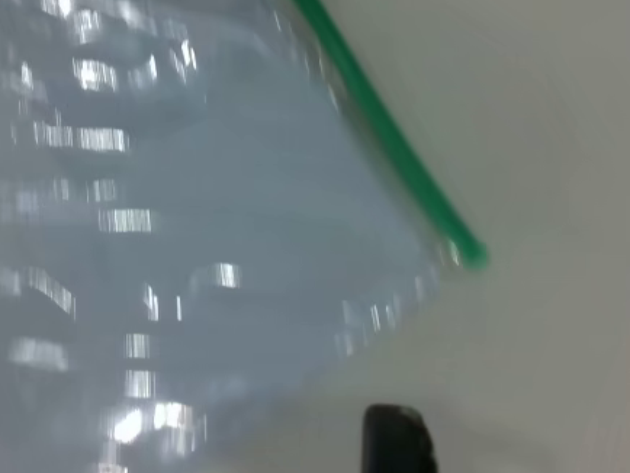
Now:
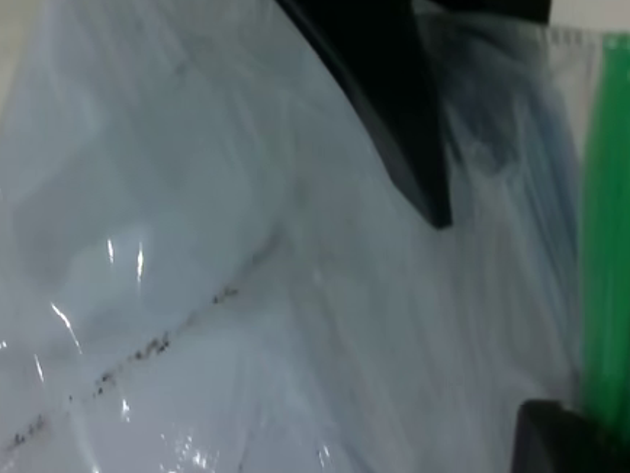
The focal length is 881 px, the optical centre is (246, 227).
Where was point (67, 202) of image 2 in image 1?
out of view
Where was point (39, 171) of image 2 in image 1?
out of view
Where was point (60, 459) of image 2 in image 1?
out of view
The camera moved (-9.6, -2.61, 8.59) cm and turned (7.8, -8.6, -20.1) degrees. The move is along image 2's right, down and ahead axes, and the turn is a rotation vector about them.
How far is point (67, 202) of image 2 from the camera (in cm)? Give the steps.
In image 1: out of view, so can't triangulate
Depth by eye ~ 29.7 cm
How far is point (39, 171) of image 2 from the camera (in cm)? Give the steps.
In image 1: out of view, so can't triangulate
Depth by eye ~ 30.6 cm
